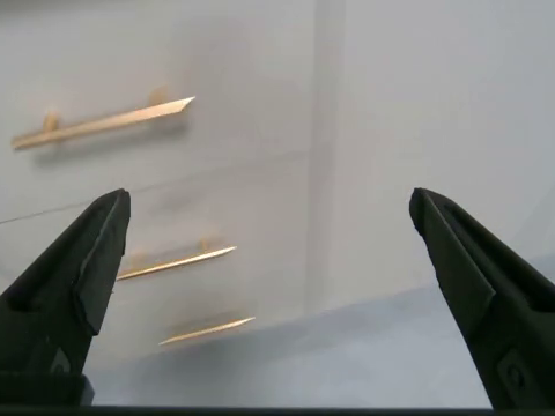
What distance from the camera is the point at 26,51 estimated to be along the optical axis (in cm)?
26.2

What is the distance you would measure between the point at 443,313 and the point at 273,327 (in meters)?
0.434

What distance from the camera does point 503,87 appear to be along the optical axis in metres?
0.437

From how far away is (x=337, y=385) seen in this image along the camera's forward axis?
83.0cm

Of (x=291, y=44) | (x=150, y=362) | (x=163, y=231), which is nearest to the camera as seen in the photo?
(x=291, y=44)

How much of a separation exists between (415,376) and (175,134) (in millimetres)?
758

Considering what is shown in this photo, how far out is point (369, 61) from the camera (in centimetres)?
36.0

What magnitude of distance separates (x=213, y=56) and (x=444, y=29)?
0.216 meters

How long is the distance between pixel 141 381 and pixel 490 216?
72.3cm

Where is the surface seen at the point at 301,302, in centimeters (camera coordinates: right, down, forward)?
(3.9, 16.5, 66.5)

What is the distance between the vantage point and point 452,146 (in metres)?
0.484

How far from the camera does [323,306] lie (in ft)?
2.327

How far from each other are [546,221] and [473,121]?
1.233 feet

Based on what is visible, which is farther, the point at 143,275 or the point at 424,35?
the point at 143,275

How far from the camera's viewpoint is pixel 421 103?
0.418 meters

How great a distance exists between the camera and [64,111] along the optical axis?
0.305 meters

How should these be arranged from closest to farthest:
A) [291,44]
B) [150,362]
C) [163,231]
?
[291,44]
[163,231]
[150,362]

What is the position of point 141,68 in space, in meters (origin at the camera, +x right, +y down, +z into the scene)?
(-0.112, -0.115, 0.299)

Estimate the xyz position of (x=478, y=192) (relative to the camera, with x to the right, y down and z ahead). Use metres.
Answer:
(0.293, -0.023, 0.578)

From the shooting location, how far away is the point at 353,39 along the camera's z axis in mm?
338

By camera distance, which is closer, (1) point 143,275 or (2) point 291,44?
(2) point 291,44

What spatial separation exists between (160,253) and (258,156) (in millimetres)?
185

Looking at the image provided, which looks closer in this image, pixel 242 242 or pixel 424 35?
pixel 424 35
